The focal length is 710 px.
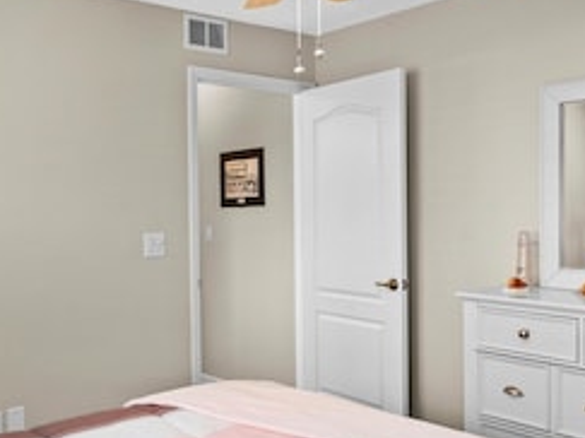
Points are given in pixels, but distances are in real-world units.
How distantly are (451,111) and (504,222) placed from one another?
25.4 inches

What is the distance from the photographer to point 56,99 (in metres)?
3.36

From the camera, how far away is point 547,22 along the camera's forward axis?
3.43 metres

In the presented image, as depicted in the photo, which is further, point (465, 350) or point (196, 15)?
point (196, 15)

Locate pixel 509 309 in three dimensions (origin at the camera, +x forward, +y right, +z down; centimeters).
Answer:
(311, 89, 38)

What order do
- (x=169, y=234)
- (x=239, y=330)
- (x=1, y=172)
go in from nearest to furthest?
(x=1, y=172) < (x=169, y=234) < (x=239, y=330)

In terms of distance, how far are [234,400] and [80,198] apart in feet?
5.15

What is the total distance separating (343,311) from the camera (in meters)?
4.07

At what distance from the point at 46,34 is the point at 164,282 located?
1.40 meters

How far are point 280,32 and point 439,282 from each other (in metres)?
1.75

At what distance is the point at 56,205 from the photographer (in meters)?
3.36

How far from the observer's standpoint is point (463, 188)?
375cm

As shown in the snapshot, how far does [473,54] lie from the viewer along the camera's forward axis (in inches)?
146

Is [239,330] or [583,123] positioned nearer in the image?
[583,123]

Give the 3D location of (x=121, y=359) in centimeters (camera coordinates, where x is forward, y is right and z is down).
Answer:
(360, -89, 72)

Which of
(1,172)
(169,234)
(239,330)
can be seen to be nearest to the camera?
(1,172)

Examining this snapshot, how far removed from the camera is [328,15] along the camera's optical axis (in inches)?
162

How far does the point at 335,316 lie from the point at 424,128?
115 centimetres

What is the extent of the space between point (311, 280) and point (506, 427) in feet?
4.71

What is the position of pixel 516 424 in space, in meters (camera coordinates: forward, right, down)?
(3.10, 0.92, 0.86)

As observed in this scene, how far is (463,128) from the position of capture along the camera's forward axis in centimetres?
375

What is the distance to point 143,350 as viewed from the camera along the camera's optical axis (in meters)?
3.69
